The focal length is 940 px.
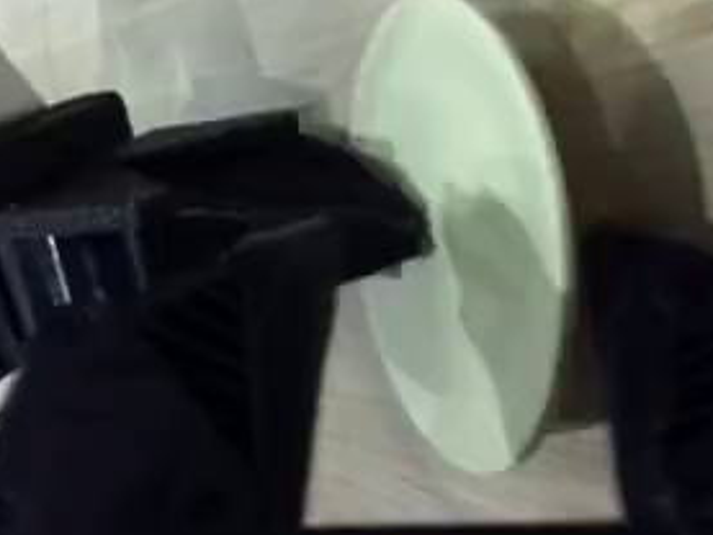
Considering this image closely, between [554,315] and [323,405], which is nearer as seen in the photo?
[554,315]

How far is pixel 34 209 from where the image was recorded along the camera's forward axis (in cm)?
21.1

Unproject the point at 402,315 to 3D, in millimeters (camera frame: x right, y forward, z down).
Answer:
(13, 254, 13)

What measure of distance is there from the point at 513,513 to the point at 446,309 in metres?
0.064

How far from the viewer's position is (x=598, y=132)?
0.692 feet

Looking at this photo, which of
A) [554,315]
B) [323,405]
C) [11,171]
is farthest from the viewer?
[323,405]

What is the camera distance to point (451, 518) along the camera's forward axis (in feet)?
0.900

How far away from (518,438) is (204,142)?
10.6 centimetres

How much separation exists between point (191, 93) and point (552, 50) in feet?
0.546

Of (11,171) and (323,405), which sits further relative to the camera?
(323,405)

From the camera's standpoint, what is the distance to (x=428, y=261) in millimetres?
236

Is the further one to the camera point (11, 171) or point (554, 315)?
point (11, 171)

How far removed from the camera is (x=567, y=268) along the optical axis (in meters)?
0.177

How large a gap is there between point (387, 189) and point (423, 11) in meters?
0.046

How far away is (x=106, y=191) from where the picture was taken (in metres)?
0.211

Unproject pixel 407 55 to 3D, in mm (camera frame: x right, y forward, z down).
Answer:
(13, 230, -53)

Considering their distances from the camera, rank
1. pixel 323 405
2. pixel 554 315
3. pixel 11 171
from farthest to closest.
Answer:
pixel 323 405 > pixel 11 171 > pixel 554 315

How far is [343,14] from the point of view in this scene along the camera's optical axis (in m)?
0.274

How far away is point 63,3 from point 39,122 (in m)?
0.203

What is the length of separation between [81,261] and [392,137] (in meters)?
0.083

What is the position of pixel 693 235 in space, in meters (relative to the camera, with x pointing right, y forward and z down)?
(0.072, 0.197, -0.007)

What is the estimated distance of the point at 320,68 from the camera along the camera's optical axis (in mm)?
286

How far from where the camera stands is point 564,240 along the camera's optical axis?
6.94 inches
